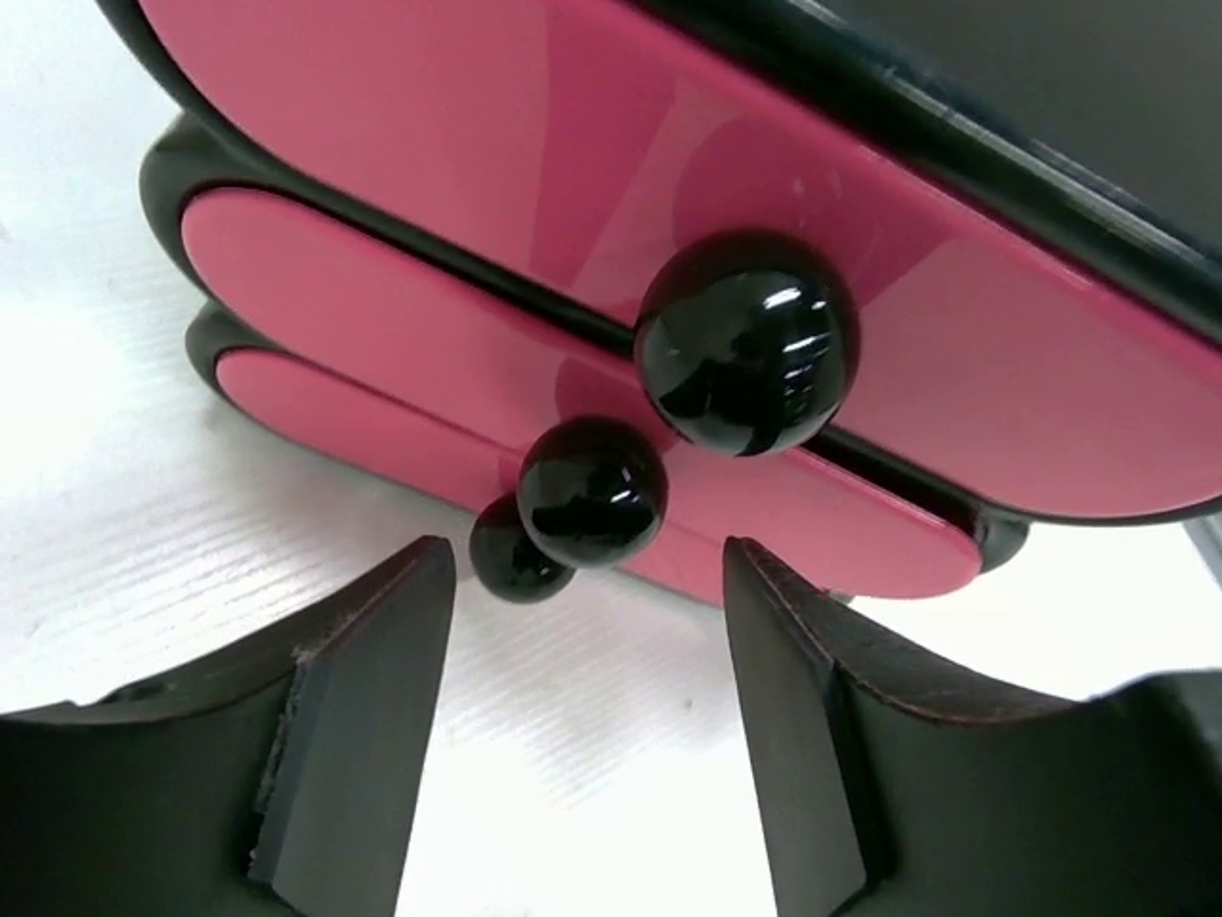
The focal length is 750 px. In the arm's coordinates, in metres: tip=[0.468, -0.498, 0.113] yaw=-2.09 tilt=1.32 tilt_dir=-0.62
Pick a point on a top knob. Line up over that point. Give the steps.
Top knob: at (747, 344)
Going straight down, the gripper lands at: (587, 550)
Offset right in the image ≈ -0.005 m (measured parallel to the ground, though from here the point appears right of the landing spot)
Offset up in the image ≈ 0.005 m
Image right, in the arm's axes = (cos(yaw), sin(yaw)) = (cos(-2.09), sin(-2.09)) = (-0.496, -0.868)
Image up, in the arm's axes = (-sin(yaw), cos(yaw)) = (0.868, -0.496)
Move = offset right × image right + offset up × image up = -0.005 × (-0.496, -0.868) + 0.005 × (0.868, -0.496) = (0.007, 0.002) m
Target = tip + move = (0.468, -0.498) + (0.007, 0.002) = (0.475, -0.496) m
Length of the move = √(0.007² + 0.002²) = 0.007 m
Lined up before the move (within 0.02 m)? 0.007 < 0.02, so yes
